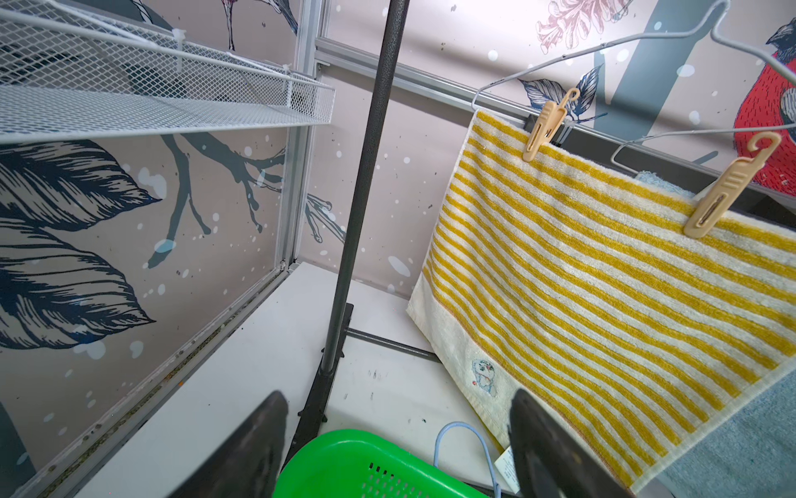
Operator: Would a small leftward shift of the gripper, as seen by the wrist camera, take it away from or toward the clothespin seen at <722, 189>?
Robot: away from
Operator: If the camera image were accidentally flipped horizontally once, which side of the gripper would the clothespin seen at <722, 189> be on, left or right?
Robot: left
